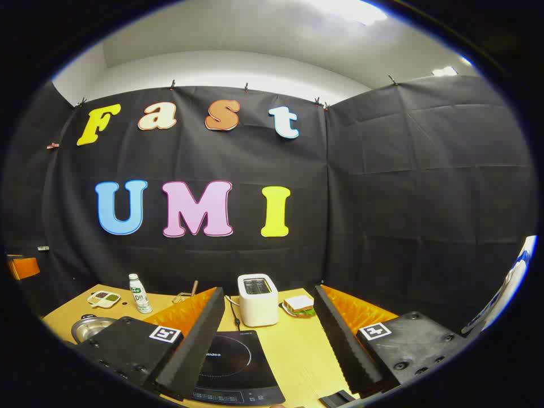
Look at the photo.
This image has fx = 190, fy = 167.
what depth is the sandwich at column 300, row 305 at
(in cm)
around 58.4 centimetres
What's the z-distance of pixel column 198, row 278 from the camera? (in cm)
around 83.9 centimetres
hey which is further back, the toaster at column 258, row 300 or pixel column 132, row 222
pixel column 132, row 222
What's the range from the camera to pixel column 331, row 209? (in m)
around 1.162 metres
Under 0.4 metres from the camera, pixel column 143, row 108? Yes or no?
no
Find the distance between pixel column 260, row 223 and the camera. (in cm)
around 99.4 centimetres
